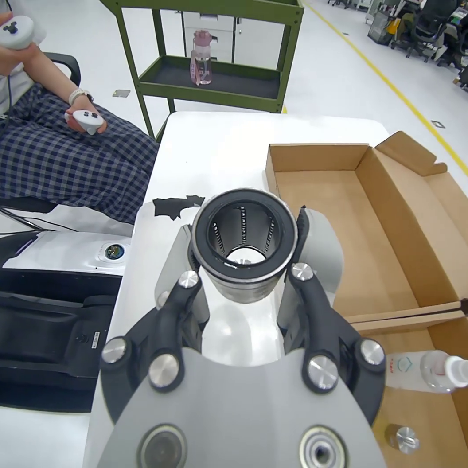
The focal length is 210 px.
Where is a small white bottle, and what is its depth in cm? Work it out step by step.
Position in the image: (434, 371)
Endpoints: (437, 392), (439, 350)
Apparent span = sqrt((439 - 437)**2 + (392 - 350)**2) = 42 px
Real span ~ 3.8 cm
Distance = focal length * real span / apparent span = 210 * 3.8 / 42 = 19.0 cm
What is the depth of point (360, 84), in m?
2.119
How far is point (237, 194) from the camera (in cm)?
11.7
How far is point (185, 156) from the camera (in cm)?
46.8
